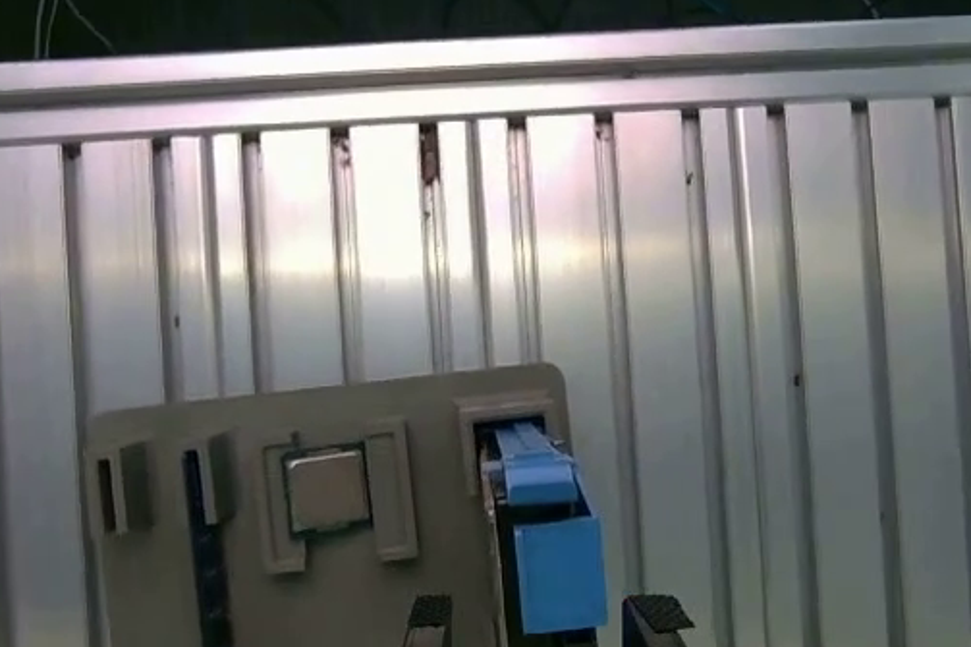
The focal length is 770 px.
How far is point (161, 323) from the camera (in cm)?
34.2
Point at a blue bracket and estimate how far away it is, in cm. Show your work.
Pixel: (558, 541)
Edge pixels: (514, 531), (596, 519)
Span in pixels = √((596 − 514)² + (531 − 519)²) = 83 px
Actual span ≈ 2.0 cm
Distance from the camera = focal length × actual span / span in pixels = 770 × 2.0 / 83 = 18.6 cm
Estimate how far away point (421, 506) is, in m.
0.332
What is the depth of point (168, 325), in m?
0.343
